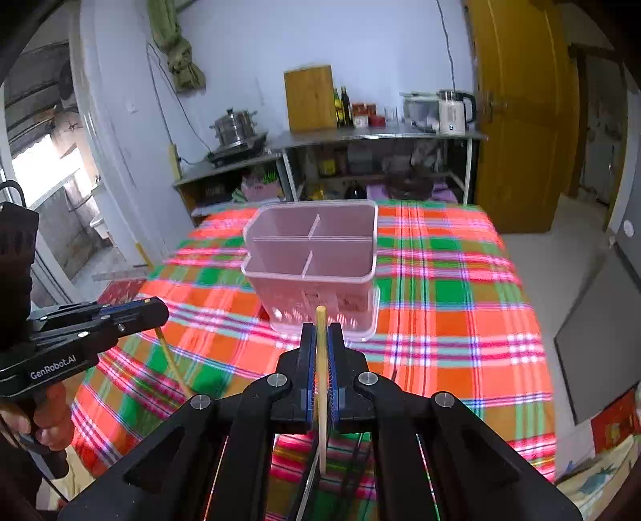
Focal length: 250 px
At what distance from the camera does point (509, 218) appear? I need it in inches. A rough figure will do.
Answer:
52
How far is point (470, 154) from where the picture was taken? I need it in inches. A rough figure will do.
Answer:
41
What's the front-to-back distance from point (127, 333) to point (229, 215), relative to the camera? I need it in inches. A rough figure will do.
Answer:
21
